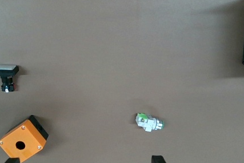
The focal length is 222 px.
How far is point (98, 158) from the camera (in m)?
0.577
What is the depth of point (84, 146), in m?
0.569
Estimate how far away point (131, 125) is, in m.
0.557
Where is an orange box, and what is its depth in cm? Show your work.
Pixel: (22, 138)
Endpoints: (15, 127), (34, 154)
Size in the image = √((34 − 15)² + (154 − 127)²) = 33 px
Actual size ≈ 7.5 cm
Distance from the camera = focal length × actual size ÷ size in the image = 222 × 7.5 ÷ 33 = 50.5 cm
